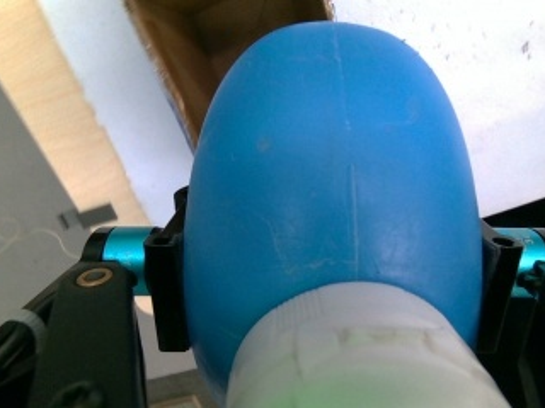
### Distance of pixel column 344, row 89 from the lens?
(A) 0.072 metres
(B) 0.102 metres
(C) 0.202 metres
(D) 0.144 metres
(A) 0.072 metres

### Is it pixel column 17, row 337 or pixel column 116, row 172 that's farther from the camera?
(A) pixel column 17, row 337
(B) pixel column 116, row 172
(B) pixel column 116, row 172

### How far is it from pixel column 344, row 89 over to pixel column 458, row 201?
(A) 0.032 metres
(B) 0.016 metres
(A) 0.032 metres

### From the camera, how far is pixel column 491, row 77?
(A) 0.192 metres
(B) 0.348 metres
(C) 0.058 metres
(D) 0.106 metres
(B) 0.348 metres

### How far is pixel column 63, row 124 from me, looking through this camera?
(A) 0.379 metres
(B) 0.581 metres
(A) 0.379 metres

